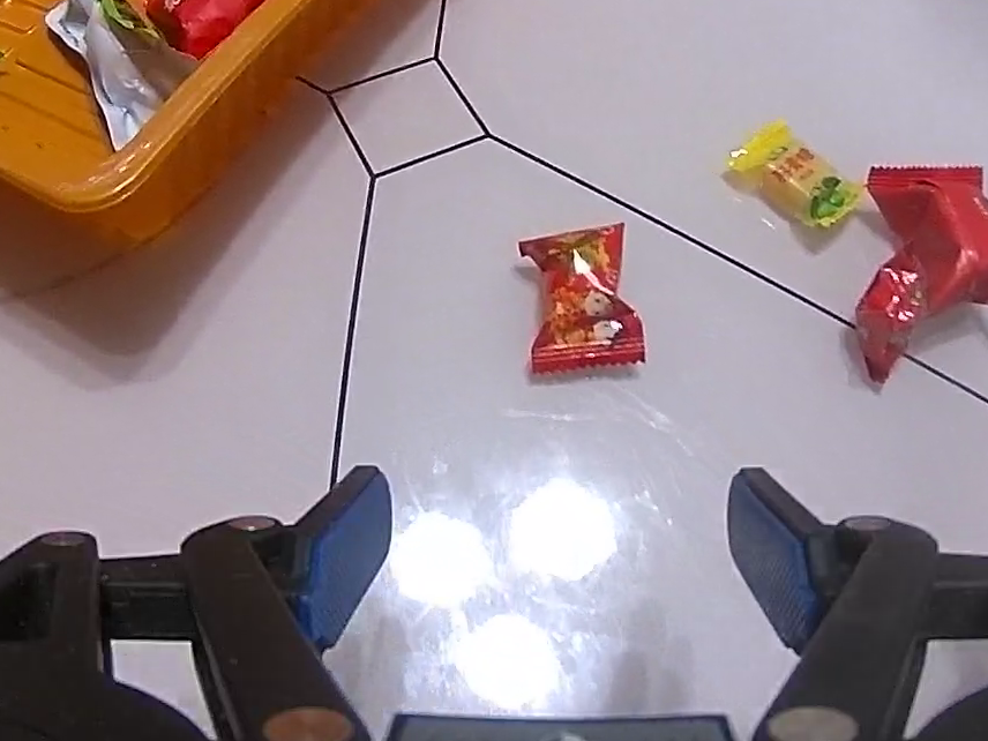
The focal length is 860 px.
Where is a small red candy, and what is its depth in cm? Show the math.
Pixel: (584, 298)
Endpoints: (571, 230), (588, 369)
Span in the image = √((588 - 571)² + (369 - 230)²) = 140 px
Physical span ≈ 4.2 cm
Depth = focal length × physical span / span in the image = 860 × 4.2 / 140 = 25.8 cm
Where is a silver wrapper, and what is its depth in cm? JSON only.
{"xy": [115, 70], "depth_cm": 27.2}
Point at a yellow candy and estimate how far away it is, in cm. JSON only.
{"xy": [792, 177], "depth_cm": 29.3}
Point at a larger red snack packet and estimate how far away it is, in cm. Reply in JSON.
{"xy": [938, 267], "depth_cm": 26.4}
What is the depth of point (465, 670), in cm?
20.7
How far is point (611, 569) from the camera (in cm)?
22.6
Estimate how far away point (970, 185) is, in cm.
28.5
